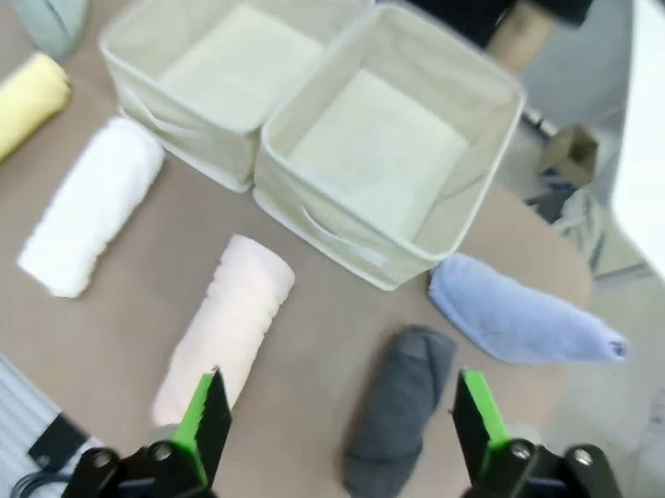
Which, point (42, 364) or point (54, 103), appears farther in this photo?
point (54, 103)

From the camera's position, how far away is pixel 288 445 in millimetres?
453

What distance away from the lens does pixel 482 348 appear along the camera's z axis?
0.524 m

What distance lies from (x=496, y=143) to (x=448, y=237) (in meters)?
0.148

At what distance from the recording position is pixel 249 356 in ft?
1.349

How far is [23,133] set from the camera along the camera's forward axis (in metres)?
0.439

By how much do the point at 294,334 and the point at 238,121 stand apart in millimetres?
282

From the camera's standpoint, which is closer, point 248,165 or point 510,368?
point 248,165

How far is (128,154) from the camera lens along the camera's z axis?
0.419 meters

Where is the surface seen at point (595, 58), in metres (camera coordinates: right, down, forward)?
(1.192, -0.885, 1.511)

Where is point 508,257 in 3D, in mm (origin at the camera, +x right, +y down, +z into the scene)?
(255, 10, 575)

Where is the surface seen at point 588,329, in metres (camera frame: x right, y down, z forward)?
(0.273, 0.084, 0.384)

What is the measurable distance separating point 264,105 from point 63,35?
331 millimetres

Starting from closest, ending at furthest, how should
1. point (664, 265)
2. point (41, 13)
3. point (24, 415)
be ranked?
1. point (41, 13)
2. point (24, 415)
3. point (664, 265)

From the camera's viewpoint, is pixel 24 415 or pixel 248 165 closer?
pixel 248 165

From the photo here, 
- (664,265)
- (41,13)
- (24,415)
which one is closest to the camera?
(41,13)

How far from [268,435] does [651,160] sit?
995 millimetres

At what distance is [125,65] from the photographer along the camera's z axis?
0.375m

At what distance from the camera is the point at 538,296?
44.3 centimetres

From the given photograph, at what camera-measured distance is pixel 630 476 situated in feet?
5.031

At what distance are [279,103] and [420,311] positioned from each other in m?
0.307

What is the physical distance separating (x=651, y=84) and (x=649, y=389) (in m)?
1.651

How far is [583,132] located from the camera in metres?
1.664
